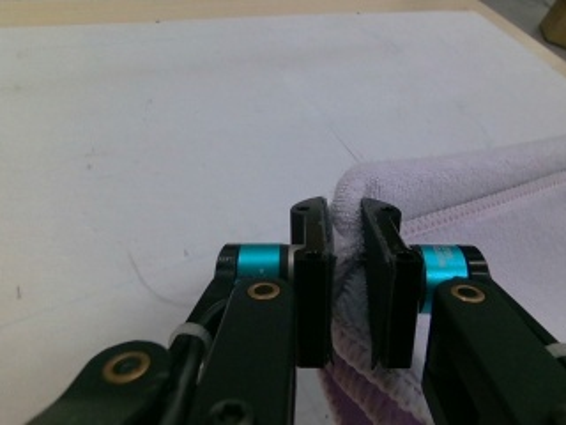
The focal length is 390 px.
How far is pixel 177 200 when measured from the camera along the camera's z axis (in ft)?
0.657

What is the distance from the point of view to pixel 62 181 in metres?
0.194

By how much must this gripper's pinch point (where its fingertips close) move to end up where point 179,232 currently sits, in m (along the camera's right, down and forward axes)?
(-0.066, 0.002, 0.076)

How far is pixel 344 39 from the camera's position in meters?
0.346

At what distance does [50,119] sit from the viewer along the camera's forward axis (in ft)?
0.712

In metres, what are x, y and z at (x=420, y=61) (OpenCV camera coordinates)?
(0.129, -0.142, 0.353)

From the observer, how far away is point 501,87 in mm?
357

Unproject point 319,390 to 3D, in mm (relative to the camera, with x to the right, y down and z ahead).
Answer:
(15, 73, 156)

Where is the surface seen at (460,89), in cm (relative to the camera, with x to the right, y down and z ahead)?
(16.1, -11.1, 33.6)

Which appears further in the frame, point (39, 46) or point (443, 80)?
point (443, 80)

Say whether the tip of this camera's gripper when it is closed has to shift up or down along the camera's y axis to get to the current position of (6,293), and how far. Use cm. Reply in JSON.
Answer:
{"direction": "down", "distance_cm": 2.4}

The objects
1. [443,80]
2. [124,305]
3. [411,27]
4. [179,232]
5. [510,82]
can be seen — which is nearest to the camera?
[124,305]

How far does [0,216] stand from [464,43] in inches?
17.08

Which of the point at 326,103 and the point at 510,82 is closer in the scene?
the point at 326,103

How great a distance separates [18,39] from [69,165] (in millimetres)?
117

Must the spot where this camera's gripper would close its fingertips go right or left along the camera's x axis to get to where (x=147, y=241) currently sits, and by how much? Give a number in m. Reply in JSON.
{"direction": "left", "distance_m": 0.079}

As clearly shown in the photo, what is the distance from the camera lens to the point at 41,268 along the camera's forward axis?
0.543 feet

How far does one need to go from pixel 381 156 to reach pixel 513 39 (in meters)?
0.330

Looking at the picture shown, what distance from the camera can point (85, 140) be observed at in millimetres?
213

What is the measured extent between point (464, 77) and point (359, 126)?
0.159 meters

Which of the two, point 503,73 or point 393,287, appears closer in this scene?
point 393,287

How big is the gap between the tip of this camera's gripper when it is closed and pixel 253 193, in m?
0.107

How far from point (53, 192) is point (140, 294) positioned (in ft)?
0.231

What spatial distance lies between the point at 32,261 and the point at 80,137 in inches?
3.05

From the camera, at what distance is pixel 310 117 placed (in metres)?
0.266

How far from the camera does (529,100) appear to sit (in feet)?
1.164

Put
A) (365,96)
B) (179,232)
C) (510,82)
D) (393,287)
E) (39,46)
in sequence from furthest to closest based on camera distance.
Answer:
(510,82) → (365,96) → (39,46) → (179,232) → (393,287)
